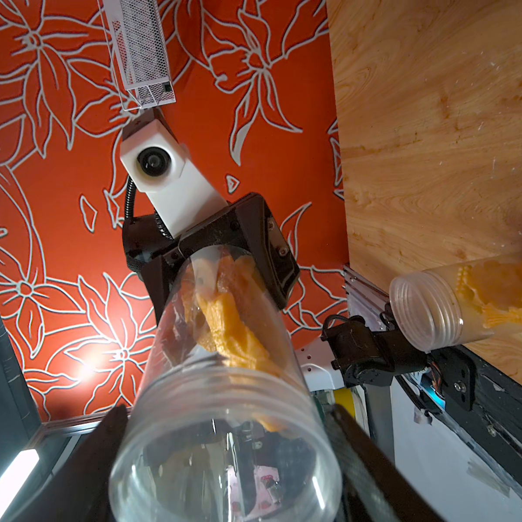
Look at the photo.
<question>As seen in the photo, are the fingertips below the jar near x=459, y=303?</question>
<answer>Yep</answer>
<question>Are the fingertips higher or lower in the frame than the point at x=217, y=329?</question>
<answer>Lower</answer>
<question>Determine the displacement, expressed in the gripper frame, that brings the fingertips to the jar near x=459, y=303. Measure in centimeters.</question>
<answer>Right by 18.9 centimeters, then down by 5.4 centimeters, then forward by 13.8 centimeters</answer>
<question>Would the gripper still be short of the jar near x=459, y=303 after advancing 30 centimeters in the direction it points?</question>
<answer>Nope</answer>
